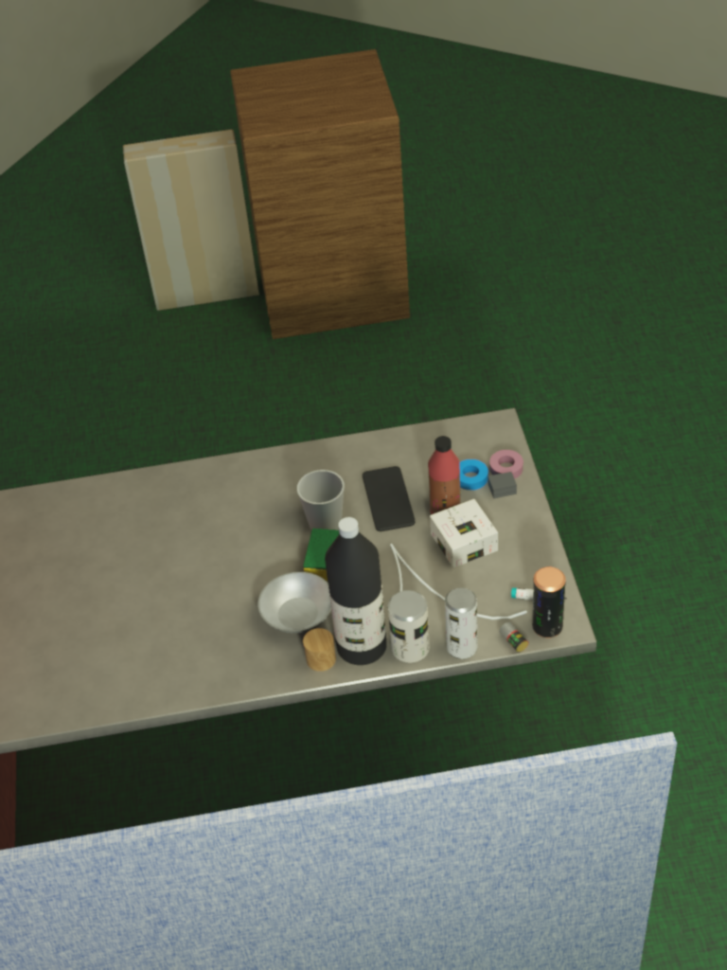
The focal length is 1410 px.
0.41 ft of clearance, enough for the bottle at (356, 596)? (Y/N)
Y
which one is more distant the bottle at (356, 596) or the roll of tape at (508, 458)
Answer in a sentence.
Comparing the roll of tape at (508, 458) and the bottle at (356, 596), the more distant object is the roll of tape.
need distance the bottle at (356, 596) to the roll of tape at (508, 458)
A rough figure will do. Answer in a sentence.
The 3D distance between the bottle at (356, 596) and the roll of tape at (508, 458) comes to 2 ft.
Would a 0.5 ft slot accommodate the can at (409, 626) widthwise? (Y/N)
Y
